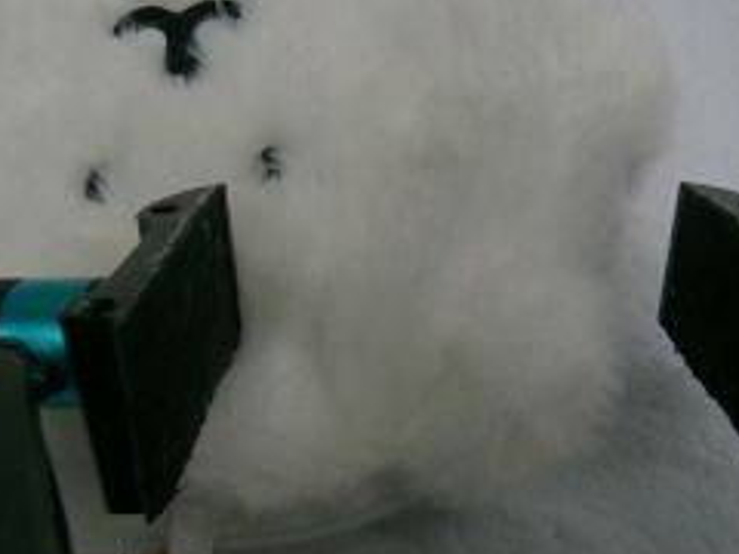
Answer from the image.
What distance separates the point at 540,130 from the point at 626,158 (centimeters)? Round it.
About 2 centimeters apart.

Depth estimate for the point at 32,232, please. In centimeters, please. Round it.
Around 11 centimeters.

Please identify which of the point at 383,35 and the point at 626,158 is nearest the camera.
The point at 626,158 is in front.

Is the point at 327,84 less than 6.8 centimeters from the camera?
no

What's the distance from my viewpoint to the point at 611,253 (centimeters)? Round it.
10 centimeters or so.

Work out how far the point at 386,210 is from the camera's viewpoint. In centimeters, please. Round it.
It's about 10 centimeters away.

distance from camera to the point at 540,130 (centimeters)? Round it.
It's 10 centimeters away.

